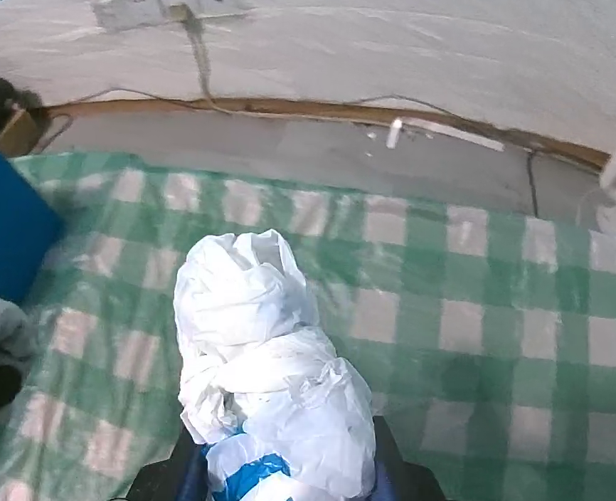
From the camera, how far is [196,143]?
941 millimetres

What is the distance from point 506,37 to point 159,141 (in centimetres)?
76.1

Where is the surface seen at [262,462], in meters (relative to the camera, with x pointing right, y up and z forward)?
(-0.009, -0.044, 0.083)

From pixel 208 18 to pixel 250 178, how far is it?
613mm

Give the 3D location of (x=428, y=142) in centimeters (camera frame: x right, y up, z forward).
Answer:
(24.5, 22.5, 85.9)

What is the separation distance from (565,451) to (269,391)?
24.8 cm

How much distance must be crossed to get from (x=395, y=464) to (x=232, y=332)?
4.8cm

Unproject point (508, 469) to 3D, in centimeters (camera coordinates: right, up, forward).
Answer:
(13.2, -13.4, 23.4)

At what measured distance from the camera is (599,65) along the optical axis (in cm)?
60.6

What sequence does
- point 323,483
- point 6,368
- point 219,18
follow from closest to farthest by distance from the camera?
point 323,483
point 6,368
point 219,18

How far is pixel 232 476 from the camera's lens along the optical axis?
0.084m

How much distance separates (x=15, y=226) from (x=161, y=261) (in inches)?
5.35

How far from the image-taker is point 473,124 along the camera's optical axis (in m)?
0.836

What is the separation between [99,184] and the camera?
0.367 metres

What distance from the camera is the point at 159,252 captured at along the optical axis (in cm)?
32.7

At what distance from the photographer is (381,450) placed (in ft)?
0.303

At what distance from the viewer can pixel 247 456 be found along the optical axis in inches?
3.34

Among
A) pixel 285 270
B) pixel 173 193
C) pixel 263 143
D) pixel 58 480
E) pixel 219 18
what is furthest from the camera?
pixel 263 143

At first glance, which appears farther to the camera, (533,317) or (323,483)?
(533,317)

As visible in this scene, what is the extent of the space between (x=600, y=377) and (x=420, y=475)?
248mm

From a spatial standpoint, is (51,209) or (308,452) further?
(51,209)

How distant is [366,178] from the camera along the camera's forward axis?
0.833 meters
